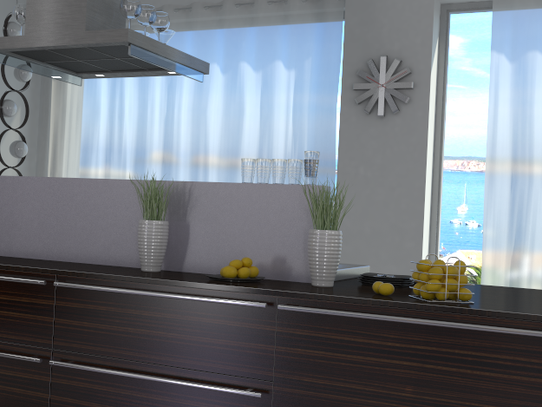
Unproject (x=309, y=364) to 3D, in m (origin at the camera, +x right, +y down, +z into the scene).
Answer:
(0.15, 0.63, 2.99)

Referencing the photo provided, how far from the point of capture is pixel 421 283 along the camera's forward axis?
3033mm

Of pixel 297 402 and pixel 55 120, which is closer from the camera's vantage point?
pixel 297 402

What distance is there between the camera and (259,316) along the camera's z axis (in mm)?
3084

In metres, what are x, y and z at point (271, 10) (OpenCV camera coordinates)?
(0.00, -1.72, 6.89)

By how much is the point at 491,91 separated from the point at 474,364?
382 centimetres

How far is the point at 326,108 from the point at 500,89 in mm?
1432

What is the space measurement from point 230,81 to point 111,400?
13.7ft

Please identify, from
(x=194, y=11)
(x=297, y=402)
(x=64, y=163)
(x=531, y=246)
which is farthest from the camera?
(x=64, y=163)

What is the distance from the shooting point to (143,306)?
10.8 ft

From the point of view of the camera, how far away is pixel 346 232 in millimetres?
6445

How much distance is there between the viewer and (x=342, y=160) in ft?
21.3

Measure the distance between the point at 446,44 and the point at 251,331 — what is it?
4.12m

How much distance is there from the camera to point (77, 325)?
11.3 ft

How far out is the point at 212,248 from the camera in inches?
146

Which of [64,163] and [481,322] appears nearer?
[481,322]

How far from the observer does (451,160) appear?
21.0ft

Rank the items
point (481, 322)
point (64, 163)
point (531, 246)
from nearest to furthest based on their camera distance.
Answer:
point (481, 322)
point (531, 246)
point (64, 163)

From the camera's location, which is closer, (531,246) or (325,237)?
(325,237)

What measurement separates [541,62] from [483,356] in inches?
151

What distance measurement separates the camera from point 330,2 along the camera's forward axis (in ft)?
21.7

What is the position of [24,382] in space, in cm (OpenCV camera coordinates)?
(-114, 83, 354)

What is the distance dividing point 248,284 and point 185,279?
0.92 ft
